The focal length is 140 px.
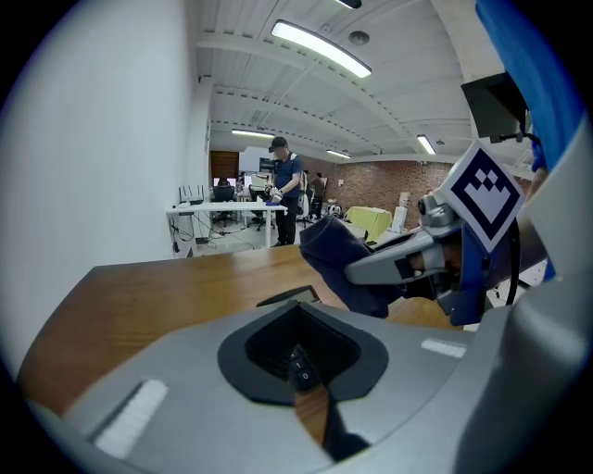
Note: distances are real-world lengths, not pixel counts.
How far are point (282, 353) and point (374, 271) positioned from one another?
4.29 inches

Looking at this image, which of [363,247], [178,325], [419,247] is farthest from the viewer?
[178,325]

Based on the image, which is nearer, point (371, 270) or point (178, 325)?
point (371, 270)

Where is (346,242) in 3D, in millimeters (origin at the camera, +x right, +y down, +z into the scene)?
(55, 7, 151)

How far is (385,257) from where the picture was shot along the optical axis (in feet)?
0.380

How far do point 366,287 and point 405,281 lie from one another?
0.142 feet

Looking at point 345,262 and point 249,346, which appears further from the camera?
point 345,262

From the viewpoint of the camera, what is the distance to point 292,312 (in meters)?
0.090

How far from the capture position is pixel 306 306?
9.3 cm

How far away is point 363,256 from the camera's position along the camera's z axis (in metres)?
0.147

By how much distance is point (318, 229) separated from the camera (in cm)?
15.9

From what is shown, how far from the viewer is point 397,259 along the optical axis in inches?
4.29

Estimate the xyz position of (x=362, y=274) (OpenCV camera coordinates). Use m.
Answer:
(0.069, 0.041, 0.136)

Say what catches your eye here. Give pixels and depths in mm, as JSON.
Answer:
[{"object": "cloth", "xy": [335, 262], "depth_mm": 154}]

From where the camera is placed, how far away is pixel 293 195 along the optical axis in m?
2.059

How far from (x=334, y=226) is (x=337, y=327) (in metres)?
0.106

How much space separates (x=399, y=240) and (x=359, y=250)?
0.205 ft

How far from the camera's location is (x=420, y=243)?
96 millimetres
